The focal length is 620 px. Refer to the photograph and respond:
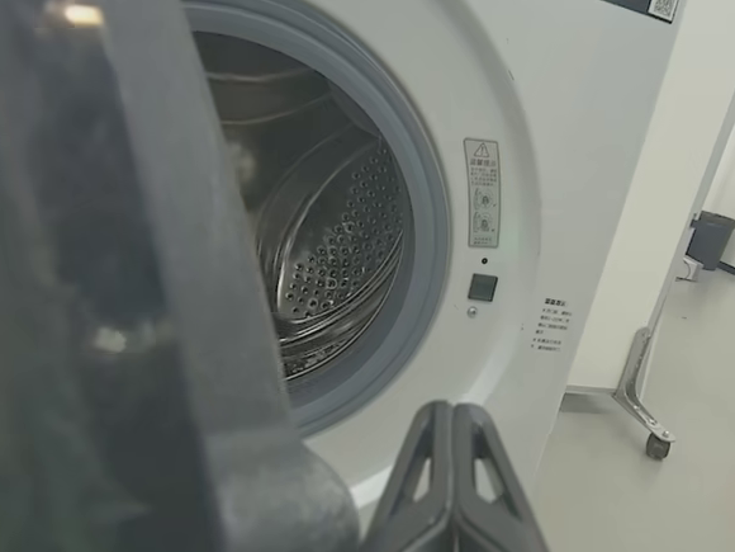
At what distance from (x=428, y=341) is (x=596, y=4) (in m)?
0.25

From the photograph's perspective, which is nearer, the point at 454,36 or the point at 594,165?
the point at 454,36

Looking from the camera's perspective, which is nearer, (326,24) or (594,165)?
(326,24)

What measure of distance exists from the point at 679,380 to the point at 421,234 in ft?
4.66

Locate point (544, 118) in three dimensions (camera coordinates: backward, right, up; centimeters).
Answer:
(-40.4, 11.4, 10.1)

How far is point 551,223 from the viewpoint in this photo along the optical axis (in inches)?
17.09

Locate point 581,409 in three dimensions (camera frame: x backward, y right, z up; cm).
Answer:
(-130.9, 46.0, -29.3)

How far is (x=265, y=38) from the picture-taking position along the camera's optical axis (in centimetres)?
34.6

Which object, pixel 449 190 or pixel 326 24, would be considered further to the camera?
pixel 449 190

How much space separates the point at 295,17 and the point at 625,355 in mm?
1100

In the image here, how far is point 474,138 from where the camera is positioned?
0.40 metres

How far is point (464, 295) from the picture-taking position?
45.9cm

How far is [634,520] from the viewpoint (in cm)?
96.6

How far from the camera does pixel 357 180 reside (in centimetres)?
41.4

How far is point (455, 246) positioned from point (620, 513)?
76.7 centimetres

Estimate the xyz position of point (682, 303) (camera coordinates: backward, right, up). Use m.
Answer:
(-2.323, 1.218, -0.113)

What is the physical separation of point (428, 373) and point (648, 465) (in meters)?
0.87

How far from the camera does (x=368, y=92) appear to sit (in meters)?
0.37

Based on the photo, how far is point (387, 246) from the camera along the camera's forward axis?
17.09 inches

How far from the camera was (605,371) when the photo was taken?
1.24m

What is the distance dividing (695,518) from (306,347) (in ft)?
2.87
